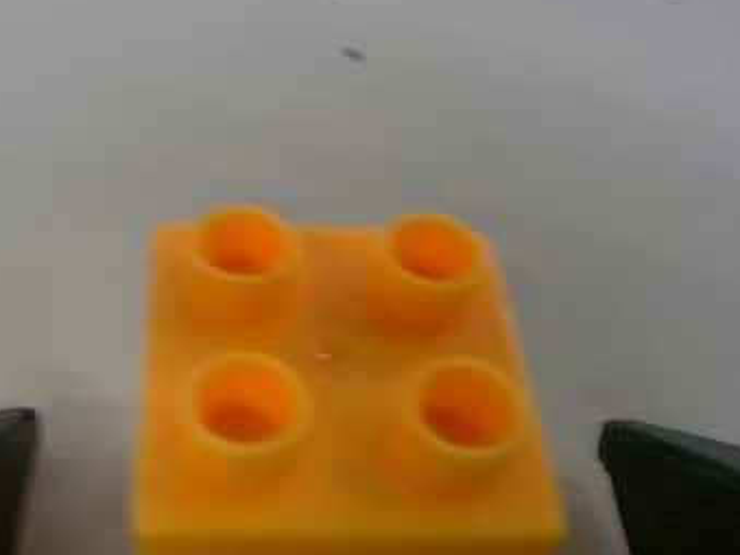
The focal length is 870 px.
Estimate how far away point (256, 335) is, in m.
0.082
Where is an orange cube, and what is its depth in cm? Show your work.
Location: (328, 455)
Endpoints: (138, 451), (548, 451)
Apparent span = 548 - 138 = 410 px
True span ≈ 3.4 cm
Distance from the camera = focal length · true span / apparent span = 870 · 3.4 / 410 = 7.2 cm
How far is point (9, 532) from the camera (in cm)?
9.0
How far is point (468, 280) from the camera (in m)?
0.080
